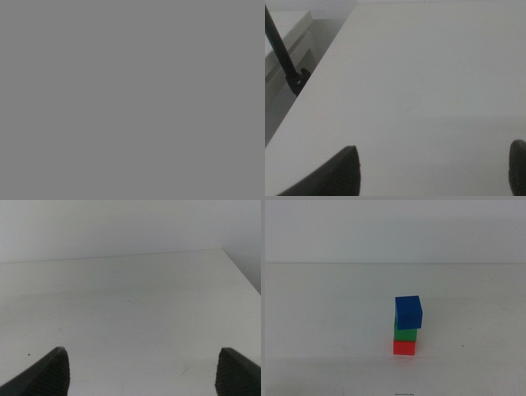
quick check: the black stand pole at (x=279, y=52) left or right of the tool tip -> left
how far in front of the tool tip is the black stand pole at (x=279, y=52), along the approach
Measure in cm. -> 30.4 centimeters
